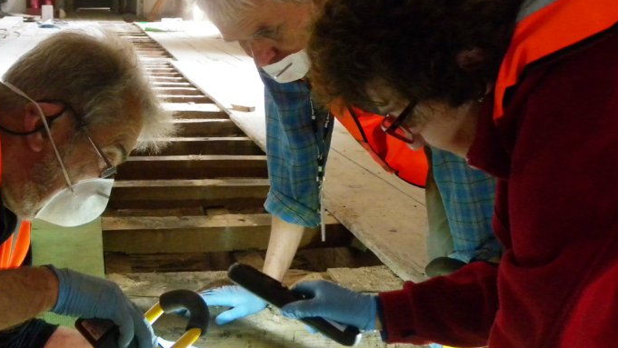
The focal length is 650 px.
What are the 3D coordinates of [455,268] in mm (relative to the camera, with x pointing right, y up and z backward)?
(468, -304, -2123)

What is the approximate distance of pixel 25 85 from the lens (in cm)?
134

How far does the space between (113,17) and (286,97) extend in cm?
1398

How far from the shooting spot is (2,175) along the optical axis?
1.35 metres

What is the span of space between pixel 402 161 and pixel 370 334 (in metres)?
0.62

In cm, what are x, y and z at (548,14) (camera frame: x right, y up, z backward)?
(33, 22, -94)

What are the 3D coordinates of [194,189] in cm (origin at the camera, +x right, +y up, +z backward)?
(-62, -8, -349)

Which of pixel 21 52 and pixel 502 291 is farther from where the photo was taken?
pixel 21 52

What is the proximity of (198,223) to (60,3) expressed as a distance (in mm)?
13239

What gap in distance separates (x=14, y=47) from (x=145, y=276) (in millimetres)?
5901

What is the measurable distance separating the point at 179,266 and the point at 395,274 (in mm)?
1107

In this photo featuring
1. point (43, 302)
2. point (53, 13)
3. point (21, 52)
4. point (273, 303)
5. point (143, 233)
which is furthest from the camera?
point (53, 13)

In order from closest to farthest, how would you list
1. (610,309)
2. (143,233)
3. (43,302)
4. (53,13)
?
(610,309), (43,302), (143,233), (53,13)

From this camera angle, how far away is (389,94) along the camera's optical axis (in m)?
1.10

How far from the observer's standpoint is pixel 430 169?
234cm

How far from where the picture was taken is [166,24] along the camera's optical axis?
12879mm

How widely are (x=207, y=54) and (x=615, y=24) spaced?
26.4 ft

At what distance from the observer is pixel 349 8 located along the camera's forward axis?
103 centimetres

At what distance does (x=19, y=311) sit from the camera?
4.05 feet

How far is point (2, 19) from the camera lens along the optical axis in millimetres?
11925

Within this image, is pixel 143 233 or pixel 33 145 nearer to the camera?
pixel 33 145

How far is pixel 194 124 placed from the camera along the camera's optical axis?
15.5 feet

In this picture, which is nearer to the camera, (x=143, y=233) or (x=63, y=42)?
(x=63, y=42)
